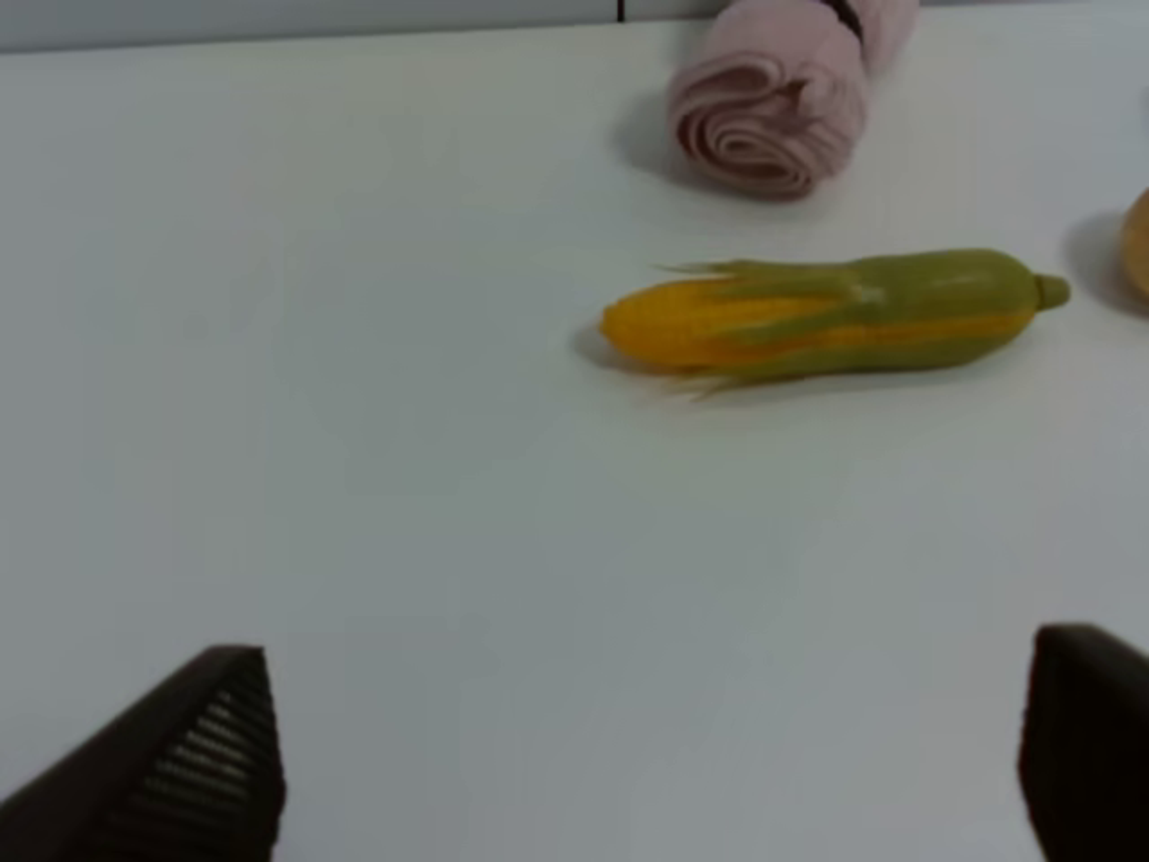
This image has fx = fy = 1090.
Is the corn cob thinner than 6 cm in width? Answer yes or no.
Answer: Yes
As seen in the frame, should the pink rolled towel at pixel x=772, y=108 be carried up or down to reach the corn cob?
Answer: down
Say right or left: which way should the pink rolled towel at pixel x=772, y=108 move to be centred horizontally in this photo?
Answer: left
